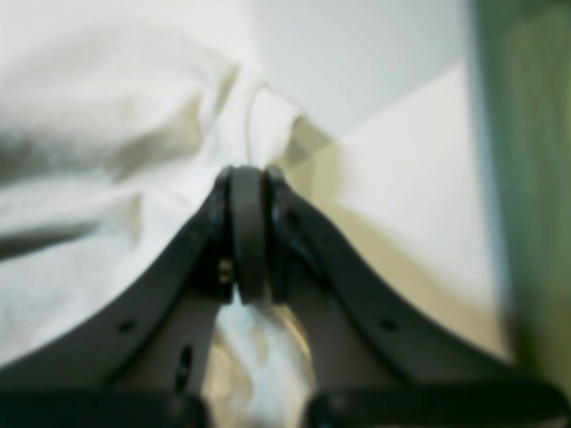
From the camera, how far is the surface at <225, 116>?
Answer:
144 mm
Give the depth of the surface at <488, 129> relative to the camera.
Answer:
186 mm
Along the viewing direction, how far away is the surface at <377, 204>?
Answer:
170 mm
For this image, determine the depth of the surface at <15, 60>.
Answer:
139 mm
